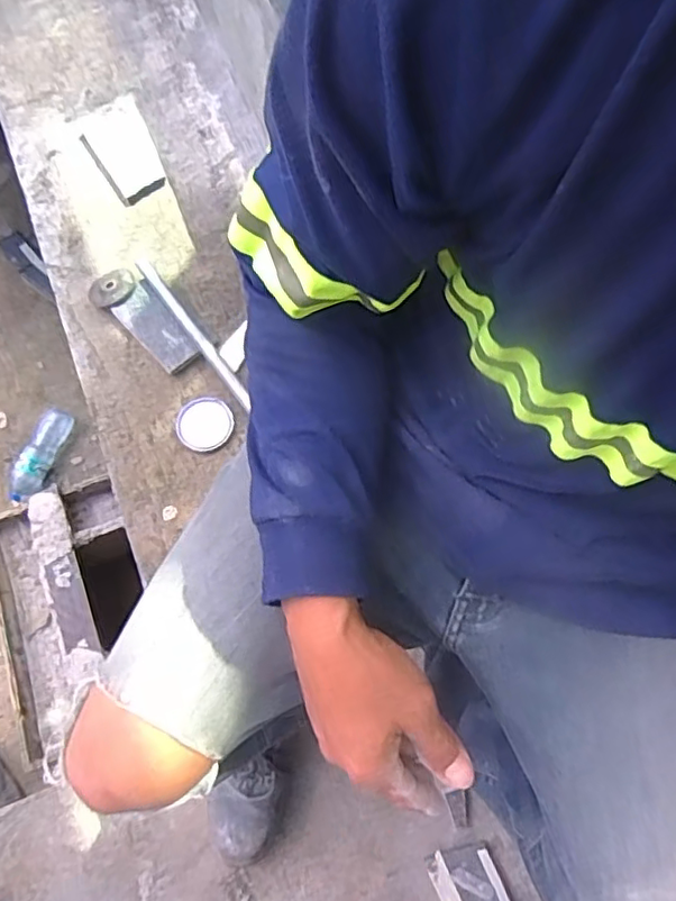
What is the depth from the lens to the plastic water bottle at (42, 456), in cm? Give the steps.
Edges: (65, 412), (14, 503)
Physical size across the view ≈ 28.7 cm
Size in the image = √((65 − 14)² + (503 − 412)²) = 104 px
Focal length ≈ 650 px
Depth = focal length × physical size ÷ size in the image = 650 × 28.7 ÷ 104 = 179.4 cm
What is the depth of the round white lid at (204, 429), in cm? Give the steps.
Edges: (174, 425), (235, 425)
Physical size across the view ≈ 9.9 cm
Size in the image = 235 − 174 = 61 px
Depth = focal length × physical size ÷ size in the image = 650 × 9.9 ÷ 61 = 105.5 cm
